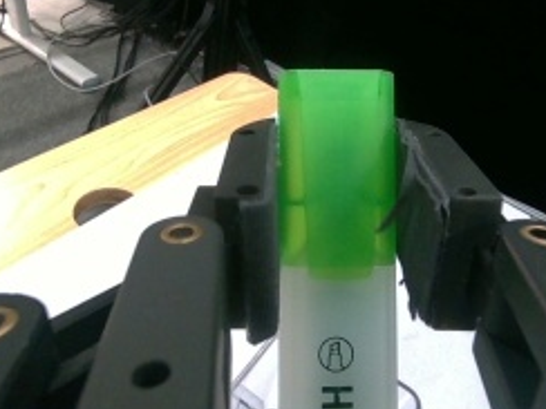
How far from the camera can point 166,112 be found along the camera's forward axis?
1.577ft

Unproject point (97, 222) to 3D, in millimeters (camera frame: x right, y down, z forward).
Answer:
(-121, 12, 343)

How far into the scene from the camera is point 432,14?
1022mm

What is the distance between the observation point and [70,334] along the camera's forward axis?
69 millimetres

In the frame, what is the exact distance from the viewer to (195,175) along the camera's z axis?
1.284 feet

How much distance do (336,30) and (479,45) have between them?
35.7cm

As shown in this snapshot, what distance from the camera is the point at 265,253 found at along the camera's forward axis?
80 mm

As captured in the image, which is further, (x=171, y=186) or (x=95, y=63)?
(x=95, y=63)

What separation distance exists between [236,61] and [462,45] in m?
0.653

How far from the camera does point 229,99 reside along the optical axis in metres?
0.516

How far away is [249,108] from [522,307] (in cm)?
46.4

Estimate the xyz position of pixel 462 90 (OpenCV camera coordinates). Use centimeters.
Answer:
(41.9, -25.3, 105.2)

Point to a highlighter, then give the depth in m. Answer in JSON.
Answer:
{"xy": [336, 309], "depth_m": 0.099}

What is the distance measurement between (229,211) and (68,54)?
5.825 ft

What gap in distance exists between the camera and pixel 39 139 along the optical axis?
133.6 centimetres

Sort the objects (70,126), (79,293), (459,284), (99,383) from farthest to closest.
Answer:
(70,126) > (79,293) > (459,284) > (99,383)

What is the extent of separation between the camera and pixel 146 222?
1.148 feet

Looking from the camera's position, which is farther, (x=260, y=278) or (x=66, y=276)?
(x=66, y=276)
